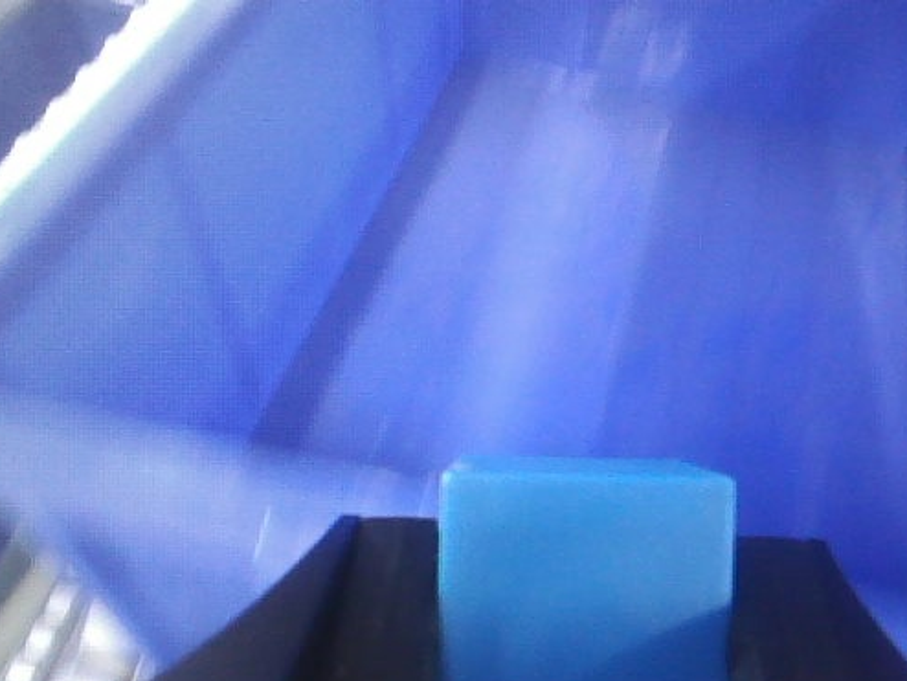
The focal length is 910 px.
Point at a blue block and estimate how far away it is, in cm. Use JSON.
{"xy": [588, 568], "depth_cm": 10.1}
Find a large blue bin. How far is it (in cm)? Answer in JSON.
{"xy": [828, 252], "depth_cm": 53.5}
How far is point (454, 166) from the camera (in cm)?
55.1
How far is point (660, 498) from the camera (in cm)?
10.0
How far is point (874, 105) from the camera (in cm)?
58.8
